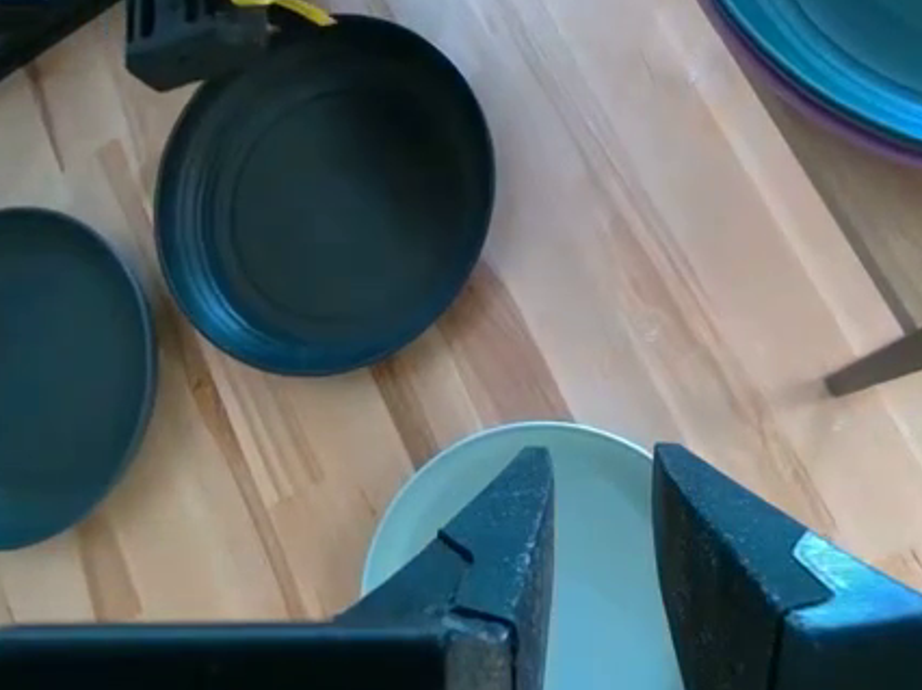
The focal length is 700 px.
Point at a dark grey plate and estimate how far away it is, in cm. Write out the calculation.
Pixel: (11, 373)
Endpoints: (10, 210), (10, 548)
Size in the image = 548 - 210 = 338 px
Real size ≈ 19.7 cm
Depth = focal length × real size / size in the image = 700 × 19.7 / 338 = 40.8 cm
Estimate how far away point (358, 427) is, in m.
0.381
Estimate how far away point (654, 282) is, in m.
0.357
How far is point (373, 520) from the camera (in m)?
0.374
